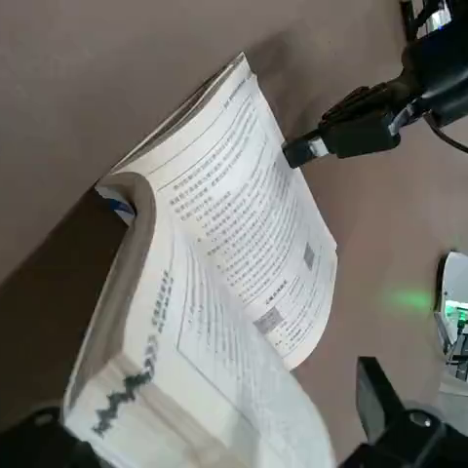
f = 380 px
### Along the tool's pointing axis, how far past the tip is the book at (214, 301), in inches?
1.0

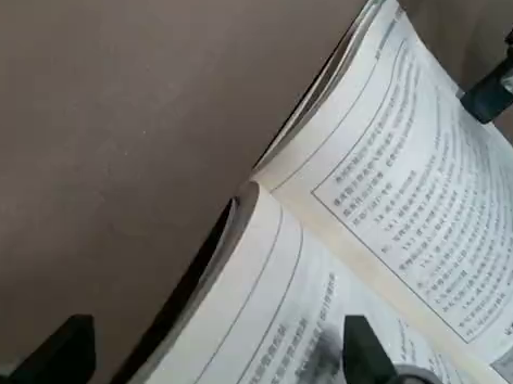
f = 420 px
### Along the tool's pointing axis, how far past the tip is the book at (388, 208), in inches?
1.7

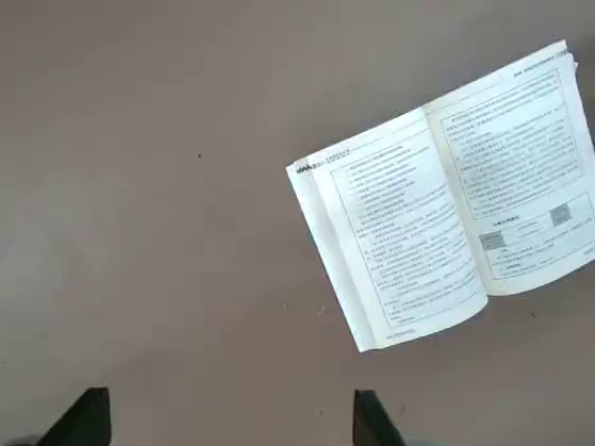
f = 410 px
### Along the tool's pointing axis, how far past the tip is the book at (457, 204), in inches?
12.8

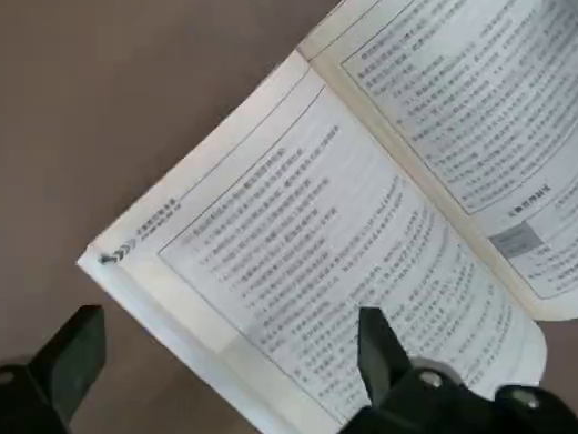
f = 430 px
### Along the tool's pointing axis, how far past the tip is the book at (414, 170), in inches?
3.8

